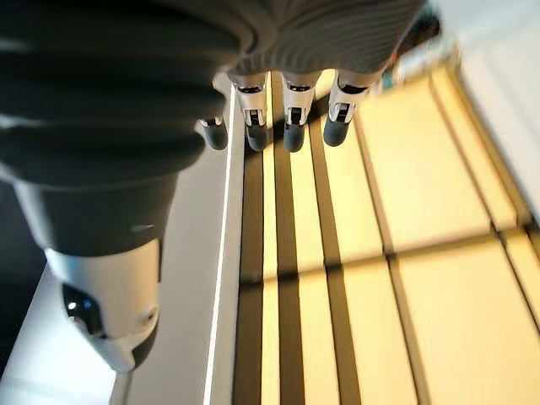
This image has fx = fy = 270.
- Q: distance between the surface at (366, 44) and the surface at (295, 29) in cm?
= 3.3
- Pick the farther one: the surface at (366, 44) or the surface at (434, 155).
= surface at (434, 155)
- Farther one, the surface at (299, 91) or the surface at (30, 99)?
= surface at (299, 91)
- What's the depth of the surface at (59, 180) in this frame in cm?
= 4.3
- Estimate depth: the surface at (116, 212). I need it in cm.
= 4.9
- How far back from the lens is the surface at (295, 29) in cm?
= 6.8
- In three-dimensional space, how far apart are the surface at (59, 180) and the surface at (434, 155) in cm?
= 94.1
